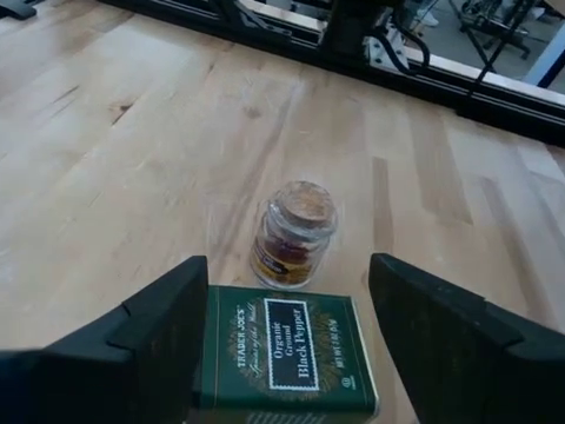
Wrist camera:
Operator: Figure out the distance from the fingertips to the dark green box at (284, 375). A rough figure will do. Write numbers in words.
Robot: Seventy-one millimetres.
Operator: If the hand keeps moving straight where it points, how far until the fingertips are level with the small jar at (297, 225)? A rough figure will do. Write numbers in words.
Robot: Eighty-six millimetres.
Operator: Should the jaws be shifted right to match up with the small jar at (297, 225)? Answer yes or no.
Robot: Yes.
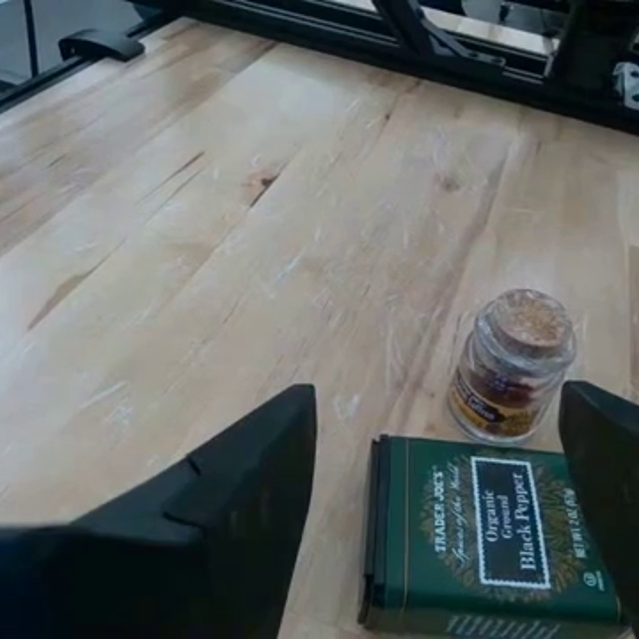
Operator: Figure out the distance from the fingertips to the green tin at (483, 567). A rough figure will do. Write numbers in words.
Robot: Eighty-five millimetres.
Operator: If the hand keeps moving straight where it points, how far until the fingertips are level with the small jar at (519, 354)? A rough figure will do. Write numbers in words.
Robot: Ninety-five millimetres.
Operator: Should the jaws be shifted right to match up with the small jar at (519, 354)? Answer yes or no.
Robot: Yes.
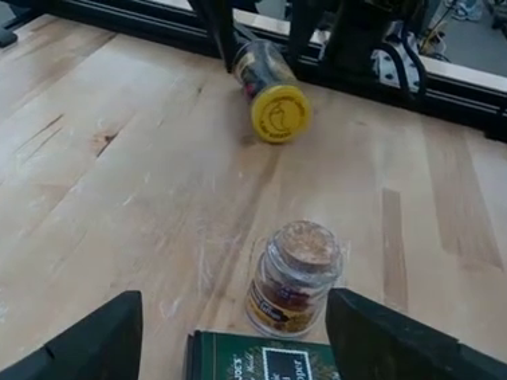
Operator: Figure out the distance from the fingertips to the small jar at (298, 270). A rough figure will do. Write numbers in words.
Robot: One hundred seven millimetres.
